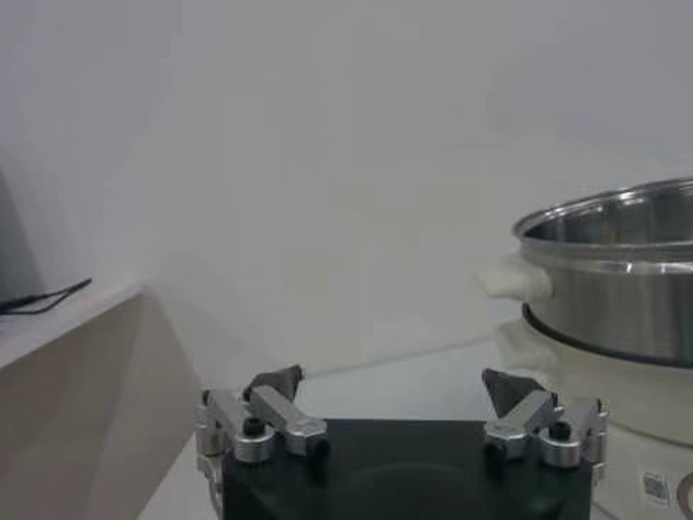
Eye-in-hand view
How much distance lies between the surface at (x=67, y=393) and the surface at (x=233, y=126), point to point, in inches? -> about 20.0 in
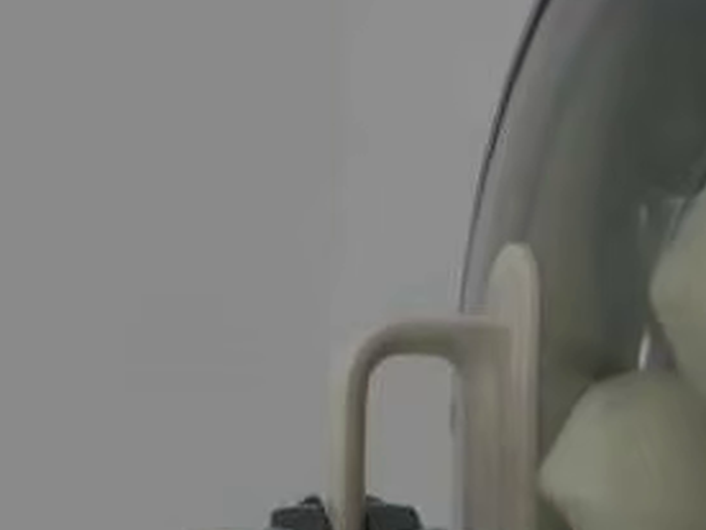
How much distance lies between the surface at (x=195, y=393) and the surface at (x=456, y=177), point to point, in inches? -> about 8.6 in
